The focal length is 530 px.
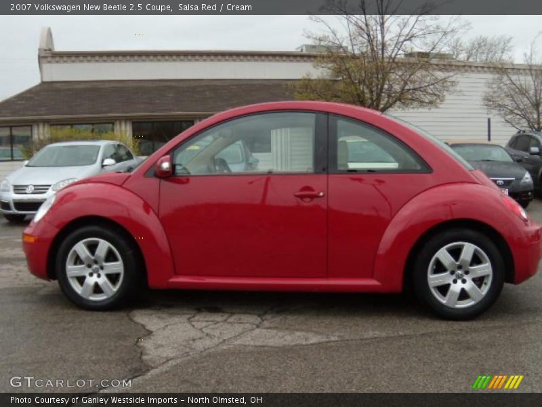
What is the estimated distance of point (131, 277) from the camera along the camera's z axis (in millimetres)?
4434

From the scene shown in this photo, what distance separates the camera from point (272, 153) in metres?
4.35

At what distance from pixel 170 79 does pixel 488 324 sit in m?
24.2

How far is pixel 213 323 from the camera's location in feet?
14.1

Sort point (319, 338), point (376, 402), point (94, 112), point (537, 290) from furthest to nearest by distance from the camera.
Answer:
point (94, 112), point (537, 290), point (319, 338), point (376, 402)

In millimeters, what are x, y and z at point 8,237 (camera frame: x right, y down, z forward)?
(-4379, 571, 8828)

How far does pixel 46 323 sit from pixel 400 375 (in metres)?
2.83

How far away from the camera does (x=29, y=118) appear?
71.1 ft

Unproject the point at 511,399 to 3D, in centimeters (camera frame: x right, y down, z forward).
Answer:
(137, 112, 302)

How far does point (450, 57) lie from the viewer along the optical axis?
22.8 m

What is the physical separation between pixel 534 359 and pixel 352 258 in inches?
56.1

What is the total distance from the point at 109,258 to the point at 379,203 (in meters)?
2.29

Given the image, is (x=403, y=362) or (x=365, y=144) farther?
(x=365, y=144)

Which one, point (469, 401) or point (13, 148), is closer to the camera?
point (469, 401)

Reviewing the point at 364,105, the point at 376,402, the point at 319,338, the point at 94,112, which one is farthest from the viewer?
the point at 94,112

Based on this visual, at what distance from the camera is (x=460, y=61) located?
26.5 metres

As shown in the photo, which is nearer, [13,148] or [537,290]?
[537,290]

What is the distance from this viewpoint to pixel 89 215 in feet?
14.5

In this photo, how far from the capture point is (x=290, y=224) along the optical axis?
421cm

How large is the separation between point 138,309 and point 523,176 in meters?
8.61

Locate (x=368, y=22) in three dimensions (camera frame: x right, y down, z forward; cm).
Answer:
(338, -627, 1838)

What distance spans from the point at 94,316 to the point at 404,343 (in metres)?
2.52

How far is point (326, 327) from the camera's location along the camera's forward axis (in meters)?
4.16
